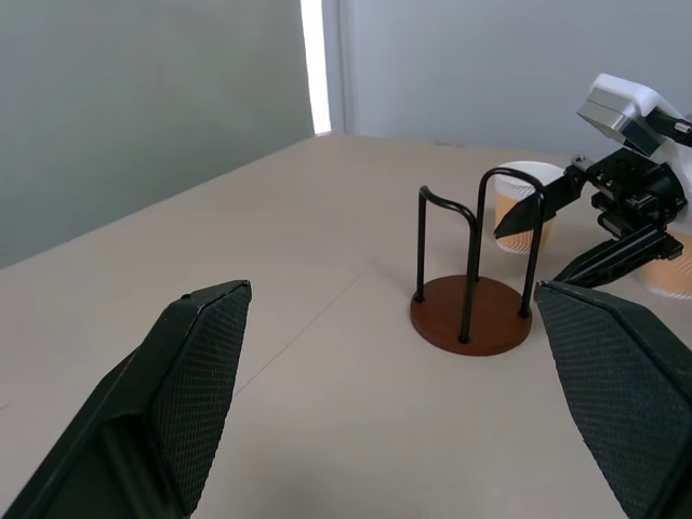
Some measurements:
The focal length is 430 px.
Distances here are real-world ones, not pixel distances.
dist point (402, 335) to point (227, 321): 26.8 centimetres.
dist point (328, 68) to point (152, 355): 99.8 centimetres.
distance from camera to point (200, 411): 7.3 centimetres.
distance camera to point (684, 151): 25.9 centimetres.
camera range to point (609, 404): 7.6 centimetres.
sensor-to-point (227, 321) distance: 8.8 centimetres.
